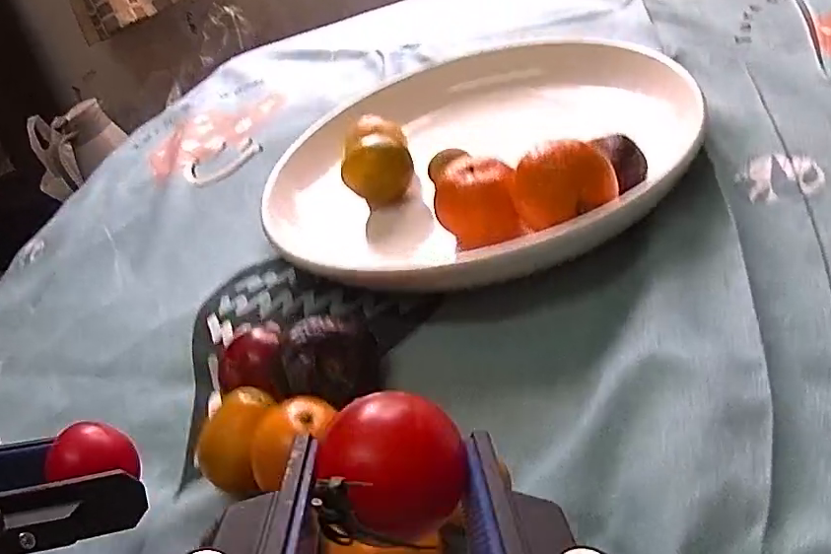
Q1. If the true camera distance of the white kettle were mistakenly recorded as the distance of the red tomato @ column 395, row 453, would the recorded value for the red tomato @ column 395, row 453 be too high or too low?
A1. too high

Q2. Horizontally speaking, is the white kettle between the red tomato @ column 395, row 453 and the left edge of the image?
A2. yes

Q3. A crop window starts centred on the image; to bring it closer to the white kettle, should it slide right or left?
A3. left

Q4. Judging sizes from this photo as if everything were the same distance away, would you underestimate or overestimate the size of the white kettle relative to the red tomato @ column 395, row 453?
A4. underestimate

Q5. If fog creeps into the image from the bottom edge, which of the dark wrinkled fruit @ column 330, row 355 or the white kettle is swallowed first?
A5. the dark wrinkled fruit

